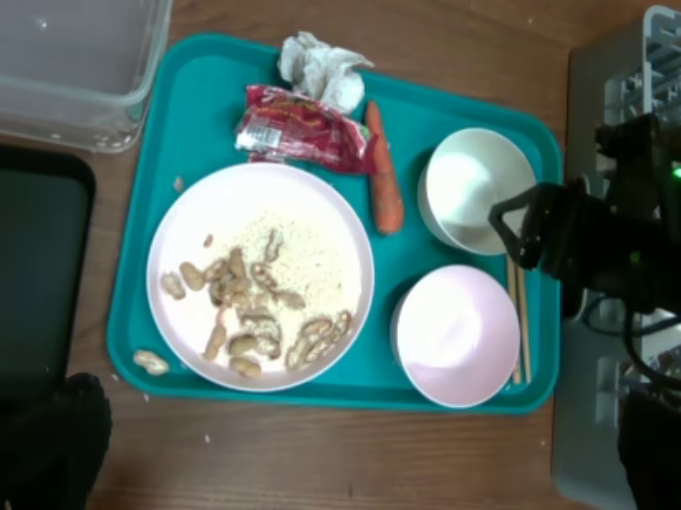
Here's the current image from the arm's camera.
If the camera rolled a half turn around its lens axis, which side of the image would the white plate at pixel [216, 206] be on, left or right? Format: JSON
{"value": "right"}
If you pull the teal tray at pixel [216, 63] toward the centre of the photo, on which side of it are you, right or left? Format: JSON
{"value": "right"}
